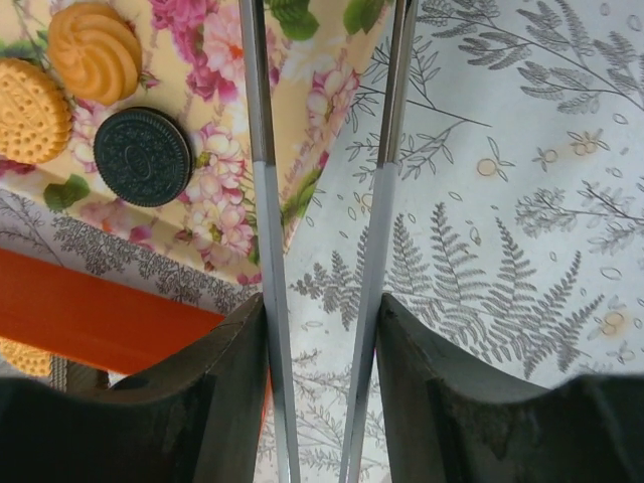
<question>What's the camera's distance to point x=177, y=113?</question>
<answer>About 0.204 m from the camera.</answer>
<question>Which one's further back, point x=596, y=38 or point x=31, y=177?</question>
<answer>My answer is point x=31, y=177.</answer>
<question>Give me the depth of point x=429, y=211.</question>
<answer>Point x=429, y=211 sits about 0.211 m away.</answer>
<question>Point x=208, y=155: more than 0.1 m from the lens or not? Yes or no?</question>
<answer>Yes</answer>
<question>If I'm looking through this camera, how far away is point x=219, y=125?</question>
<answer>0.204 m.</answer>
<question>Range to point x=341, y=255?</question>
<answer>Estimated at 0.225 m.</answer>
